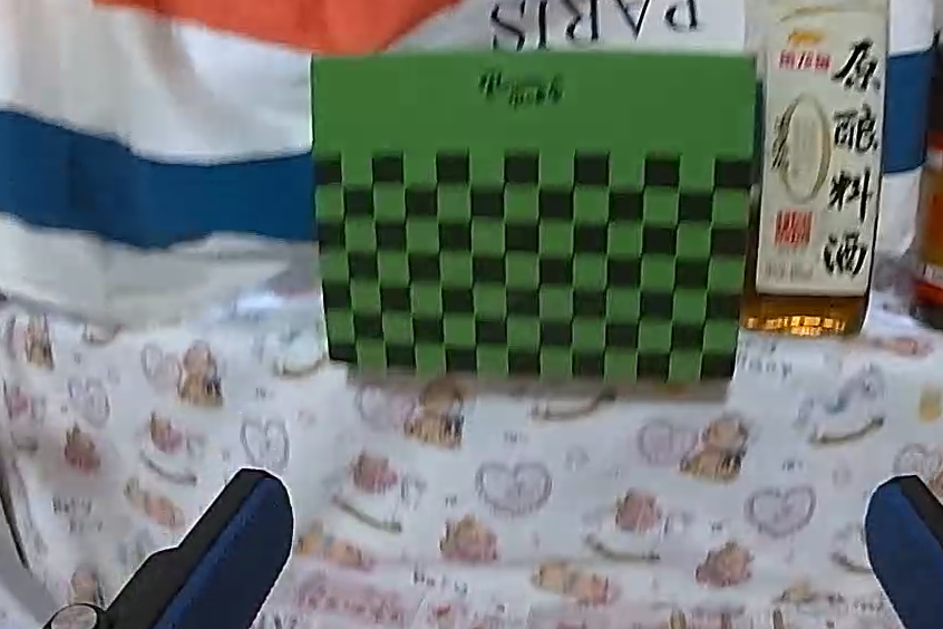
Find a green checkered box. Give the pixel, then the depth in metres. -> (534, 215), 0.257 metres
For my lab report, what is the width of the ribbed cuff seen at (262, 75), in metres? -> Not visible.
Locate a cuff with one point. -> Not in this picture.
